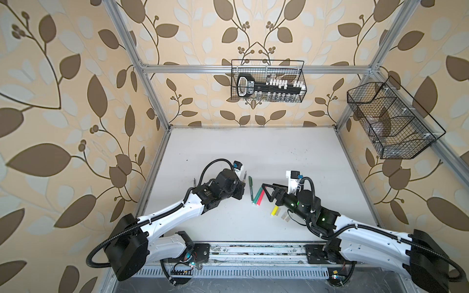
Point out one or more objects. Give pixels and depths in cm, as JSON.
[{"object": "black socket rail tool", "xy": [273, 89], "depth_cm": 83.4}]
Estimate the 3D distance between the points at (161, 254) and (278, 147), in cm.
80.4
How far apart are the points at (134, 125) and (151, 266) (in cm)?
64.8
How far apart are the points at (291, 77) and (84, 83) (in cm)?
89.7
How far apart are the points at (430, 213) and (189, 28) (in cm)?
121.4
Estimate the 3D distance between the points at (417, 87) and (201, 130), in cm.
109.6
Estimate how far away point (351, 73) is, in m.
0.969
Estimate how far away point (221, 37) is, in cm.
83.5
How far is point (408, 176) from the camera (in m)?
0.740
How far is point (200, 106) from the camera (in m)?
1.137
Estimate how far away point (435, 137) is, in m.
0.607
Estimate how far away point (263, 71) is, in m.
0.923
